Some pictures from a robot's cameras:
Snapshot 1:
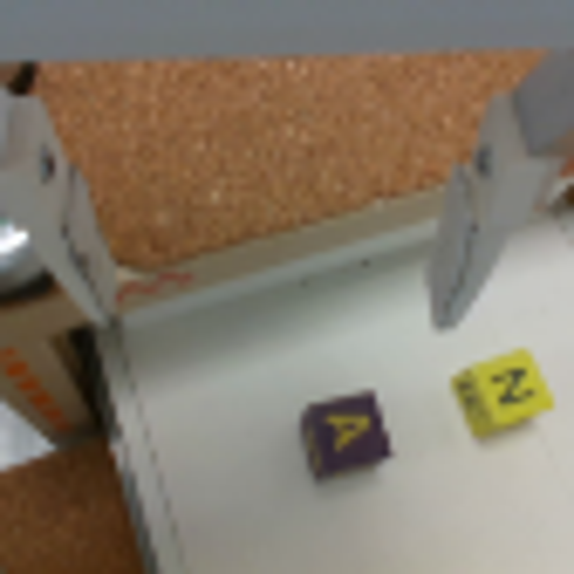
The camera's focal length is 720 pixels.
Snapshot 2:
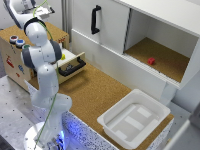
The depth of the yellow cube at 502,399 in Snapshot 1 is 0.374 m.
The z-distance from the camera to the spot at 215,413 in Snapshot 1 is 0.387 m.
